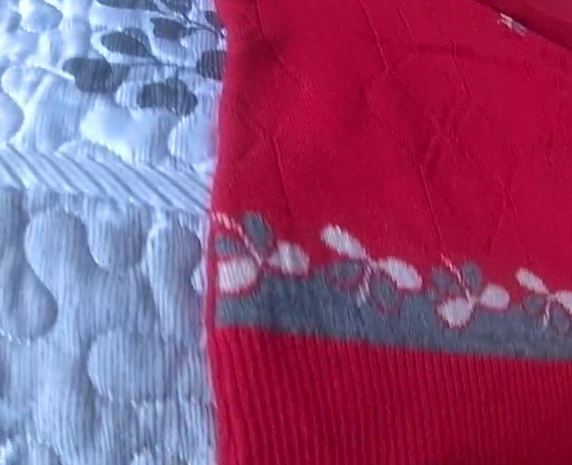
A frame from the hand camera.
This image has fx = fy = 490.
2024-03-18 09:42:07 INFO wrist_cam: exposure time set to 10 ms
### Depth estimate for point x=411, y=167, please. Give it in millimetres. Roughly is fine.
I'd estimate 180mm.

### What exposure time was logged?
10 ms

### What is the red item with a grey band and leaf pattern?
It is a red knit garment, likely a sweater.

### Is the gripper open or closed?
No gripper is visible in the photo, so I can't tell.

### what depth is point x=5, y=391 at
Give it in millimetres. Roughly is fine.
103mm, roughly.

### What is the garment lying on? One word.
Quilt

### Tell me which of the red knit sweater located at x=458, y=160 and point x=171, y=182 is more distant from the lens.
The red knit sweater located at x=458, y=160, I'd say.

